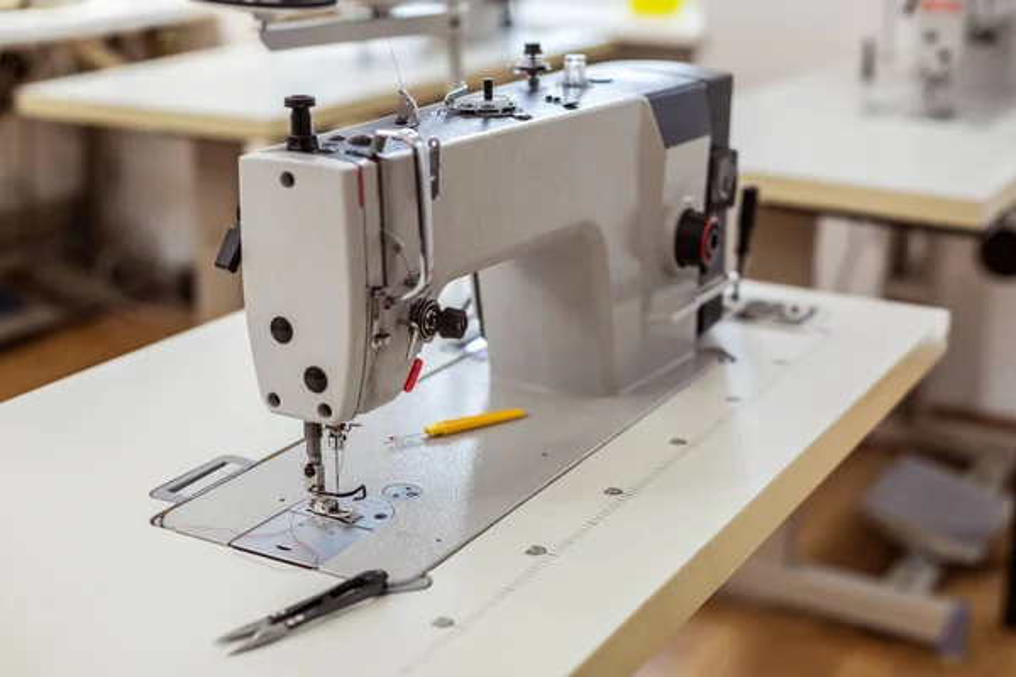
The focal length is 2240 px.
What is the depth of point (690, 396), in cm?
208.0
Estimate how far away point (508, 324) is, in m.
2.093
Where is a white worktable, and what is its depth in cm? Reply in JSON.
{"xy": [261, 115], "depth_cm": 317.9}
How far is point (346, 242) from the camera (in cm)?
166.1
